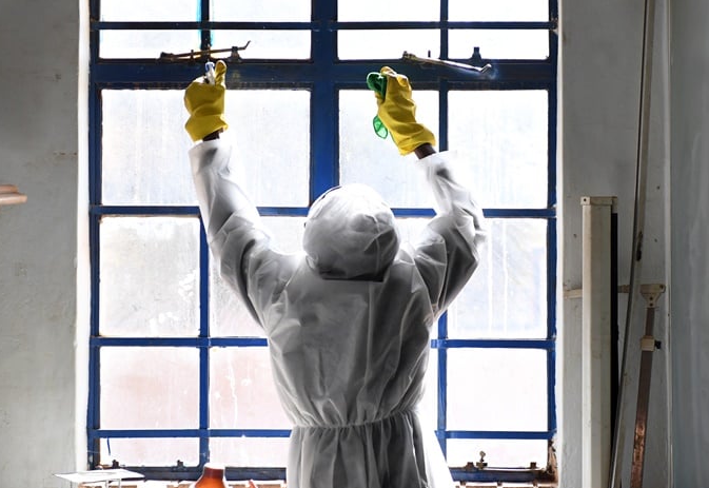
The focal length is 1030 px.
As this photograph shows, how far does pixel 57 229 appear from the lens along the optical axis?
2846 millimetres

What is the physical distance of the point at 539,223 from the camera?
2893 millimetres

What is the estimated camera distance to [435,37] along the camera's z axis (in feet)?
9.57

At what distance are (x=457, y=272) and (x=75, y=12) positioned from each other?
1.28 meters

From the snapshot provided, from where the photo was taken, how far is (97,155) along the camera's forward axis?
9.74 ft

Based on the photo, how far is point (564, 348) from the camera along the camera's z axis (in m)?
2.76

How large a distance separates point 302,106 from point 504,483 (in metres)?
1.21

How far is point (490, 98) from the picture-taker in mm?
2894

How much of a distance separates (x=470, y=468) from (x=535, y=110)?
103cm

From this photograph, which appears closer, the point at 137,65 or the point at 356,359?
the point at 356,359

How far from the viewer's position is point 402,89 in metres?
2.68

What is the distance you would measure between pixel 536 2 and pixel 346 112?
630 millimetres

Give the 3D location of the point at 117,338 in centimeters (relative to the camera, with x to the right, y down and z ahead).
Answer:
(-67, 27, 296)

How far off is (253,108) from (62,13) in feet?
1.89

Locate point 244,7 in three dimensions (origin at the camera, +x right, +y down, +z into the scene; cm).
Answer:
(-31, -68, 295)

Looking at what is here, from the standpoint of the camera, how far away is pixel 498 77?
2.88 m

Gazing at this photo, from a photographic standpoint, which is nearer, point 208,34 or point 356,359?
point 356,359

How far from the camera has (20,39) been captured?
286 cm

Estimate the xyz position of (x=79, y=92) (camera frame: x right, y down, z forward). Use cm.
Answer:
(-75, -42, 286)

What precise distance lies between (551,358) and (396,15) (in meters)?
1.08
